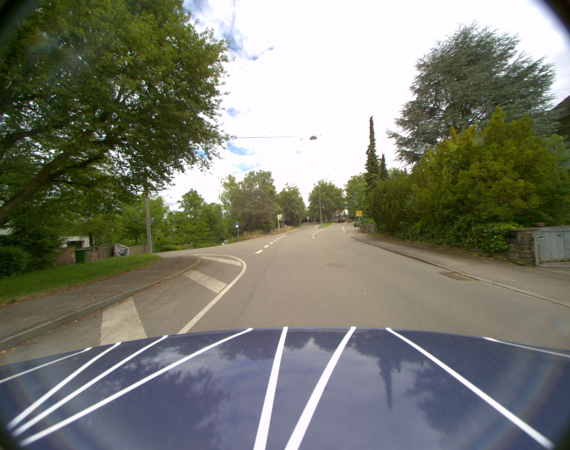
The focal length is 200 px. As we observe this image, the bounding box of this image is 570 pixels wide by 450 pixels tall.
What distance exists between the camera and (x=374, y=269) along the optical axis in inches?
331

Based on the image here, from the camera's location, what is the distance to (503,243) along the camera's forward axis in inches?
245

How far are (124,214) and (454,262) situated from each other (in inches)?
538

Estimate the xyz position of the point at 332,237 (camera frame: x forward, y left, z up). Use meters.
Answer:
(27.30, -6.29, -1.44)

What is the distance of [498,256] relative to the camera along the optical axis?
6.36 metres

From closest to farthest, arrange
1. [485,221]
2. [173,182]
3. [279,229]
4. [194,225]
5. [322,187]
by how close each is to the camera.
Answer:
[485,221] < [173,182] < [279,229] < [194,225] < [322,187]

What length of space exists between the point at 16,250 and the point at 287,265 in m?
12.2

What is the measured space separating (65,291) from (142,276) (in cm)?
196

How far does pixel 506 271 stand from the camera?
627 cm

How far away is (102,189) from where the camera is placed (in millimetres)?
8601

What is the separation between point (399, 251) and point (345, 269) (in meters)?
5.51

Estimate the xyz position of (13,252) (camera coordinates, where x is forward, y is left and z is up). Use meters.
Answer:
(8.83, 12.05, -1.13)

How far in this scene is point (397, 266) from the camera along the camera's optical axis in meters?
8.91

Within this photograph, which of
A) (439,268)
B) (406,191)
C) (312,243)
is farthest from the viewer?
(312,243)

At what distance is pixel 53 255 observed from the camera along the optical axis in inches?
466

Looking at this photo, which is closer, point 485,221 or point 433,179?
point 485,221

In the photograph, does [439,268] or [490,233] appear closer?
[490,233]

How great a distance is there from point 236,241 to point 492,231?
27.9 meters

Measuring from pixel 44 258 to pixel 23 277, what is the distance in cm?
313

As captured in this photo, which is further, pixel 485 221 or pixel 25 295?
pixel 485 221

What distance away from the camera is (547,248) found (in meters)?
5.46

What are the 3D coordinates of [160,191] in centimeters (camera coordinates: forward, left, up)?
(848, 531, 151)

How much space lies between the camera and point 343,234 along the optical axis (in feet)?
114
